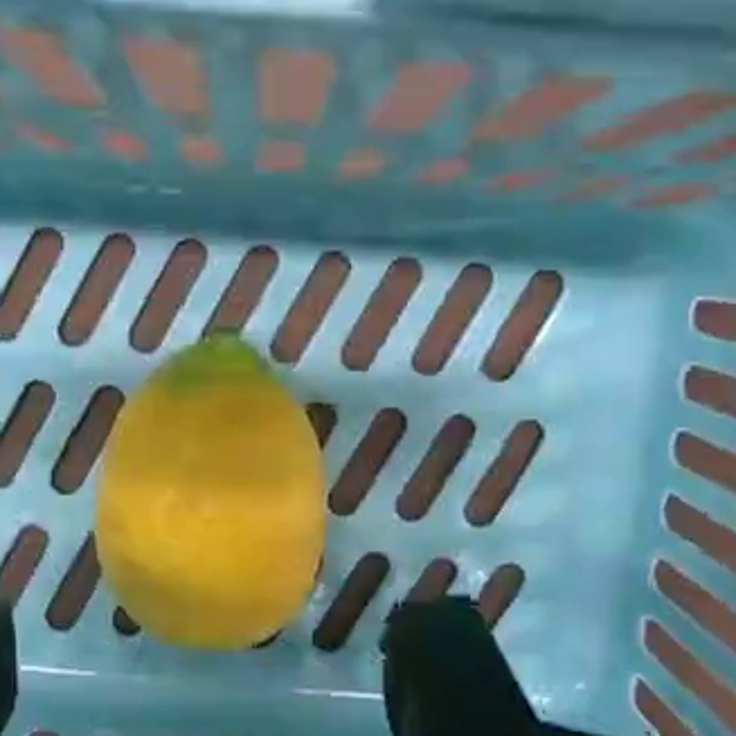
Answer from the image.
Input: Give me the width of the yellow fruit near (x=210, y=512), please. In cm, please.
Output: 6.2 cm
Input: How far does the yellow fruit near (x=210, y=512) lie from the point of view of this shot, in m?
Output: 0.221 m
